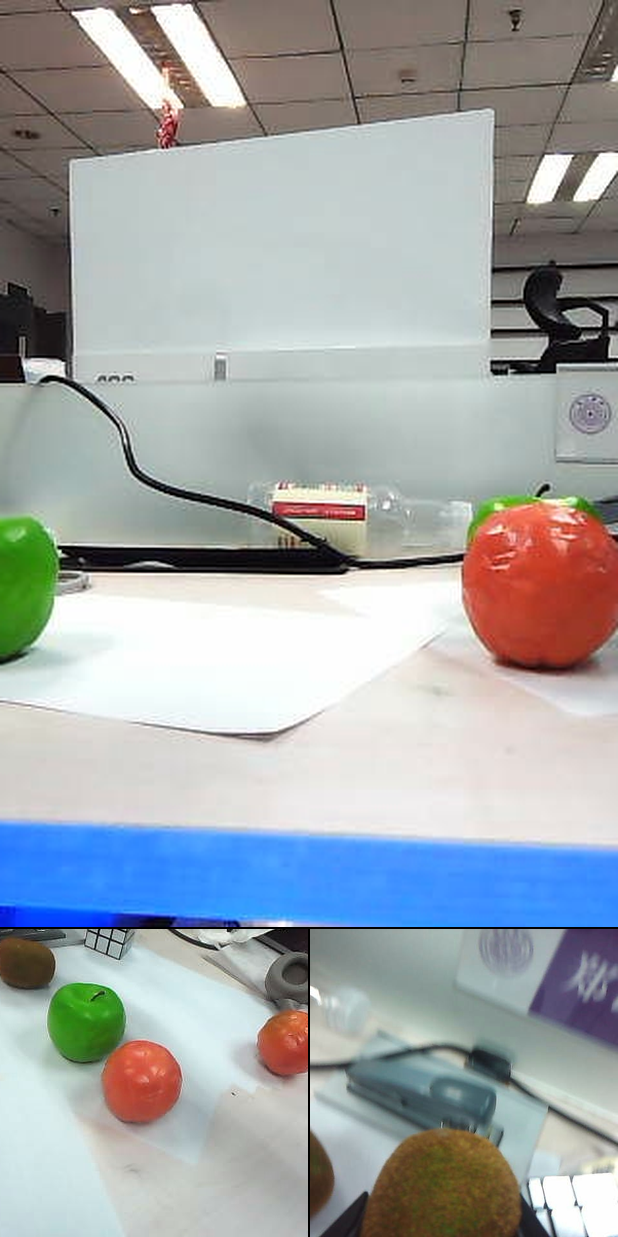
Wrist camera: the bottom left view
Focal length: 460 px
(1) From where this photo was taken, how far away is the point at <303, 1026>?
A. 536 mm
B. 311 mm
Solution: A.
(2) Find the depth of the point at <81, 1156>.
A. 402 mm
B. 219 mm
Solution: A.
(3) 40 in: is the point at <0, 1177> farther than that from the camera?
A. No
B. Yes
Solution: A.
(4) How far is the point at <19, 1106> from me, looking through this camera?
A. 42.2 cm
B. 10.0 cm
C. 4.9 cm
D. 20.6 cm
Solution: A.
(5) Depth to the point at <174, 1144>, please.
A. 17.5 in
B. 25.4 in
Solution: A.
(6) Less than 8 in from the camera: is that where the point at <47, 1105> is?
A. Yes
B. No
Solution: B.
